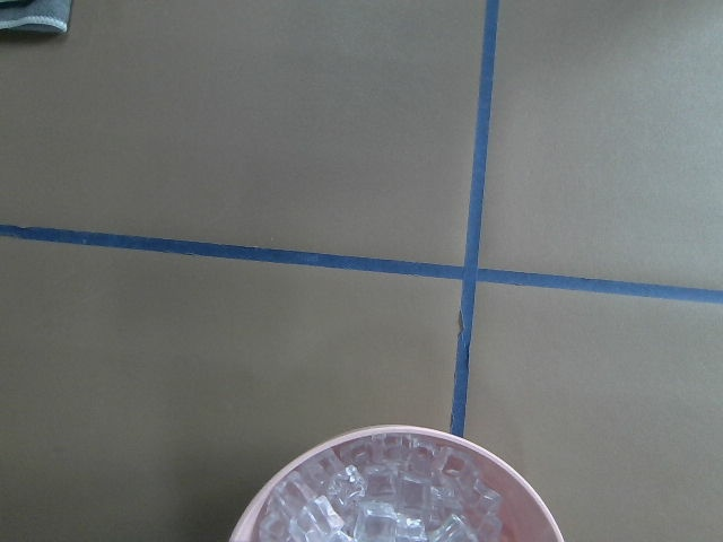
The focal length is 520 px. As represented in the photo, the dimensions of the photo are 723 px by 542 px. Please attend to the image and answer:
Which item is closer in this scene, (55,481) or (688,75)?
(55,481)

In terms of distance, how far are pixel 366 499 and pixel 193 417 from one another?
0.469 feet

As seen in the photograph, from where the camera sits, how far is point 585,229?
40.6cm

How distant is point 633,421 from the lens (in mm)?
400

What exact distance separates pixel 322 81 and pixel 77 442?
1.065 ft

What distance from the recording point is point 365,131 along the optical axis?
1.319 feet

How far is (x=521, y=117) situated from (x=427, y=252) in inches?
5.08

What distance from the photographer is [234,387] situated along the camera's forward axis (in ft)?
1.272

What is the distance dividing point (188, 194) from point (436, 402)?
24.4 centimetres

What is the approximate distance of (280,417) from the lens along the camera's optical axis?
1.272ft

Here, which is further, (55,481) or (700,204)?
(700,204)

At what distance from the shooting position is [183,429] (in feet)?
1.261

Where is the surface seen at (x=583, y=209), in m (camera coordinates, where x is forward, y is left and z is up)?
(0.407, -0.172, 0.047)

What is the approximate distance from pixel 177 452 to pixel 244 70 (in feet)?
0.955

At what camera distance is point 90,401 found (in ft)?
1.255

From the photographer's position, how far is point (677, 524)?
39.7 centimetres

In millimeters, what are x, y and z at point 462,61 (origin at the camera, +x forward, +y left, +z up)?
(408, -78, 163)

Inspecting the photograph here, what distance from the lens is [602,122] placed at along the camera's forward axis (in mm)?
411

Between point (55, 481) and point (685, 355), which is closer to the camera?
point (55, 481)

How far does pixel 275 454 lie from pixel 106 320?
0.522 ft

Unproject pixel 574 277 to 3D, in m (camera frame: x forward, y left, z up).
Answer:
(0.404, -0.163, -0.006)
